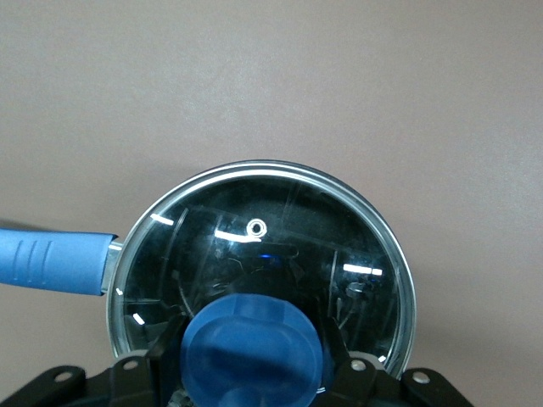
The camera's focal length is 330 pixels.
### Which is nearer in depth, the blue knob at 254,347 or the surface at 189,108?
the blue knob at 254,347

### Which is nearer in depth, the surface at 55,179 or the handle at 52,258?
the handle at 52,258

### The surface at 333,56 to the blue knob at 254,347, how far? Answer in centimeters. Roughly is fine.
about 22 centimeters

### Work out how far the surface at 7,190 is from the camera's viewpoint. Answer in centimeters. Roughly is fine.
about 27 centimeters

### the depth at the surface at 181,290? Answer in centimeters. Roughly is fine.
about 18 centimeters

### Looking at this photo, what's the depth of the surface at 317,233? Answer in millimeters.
about 177 millimeters

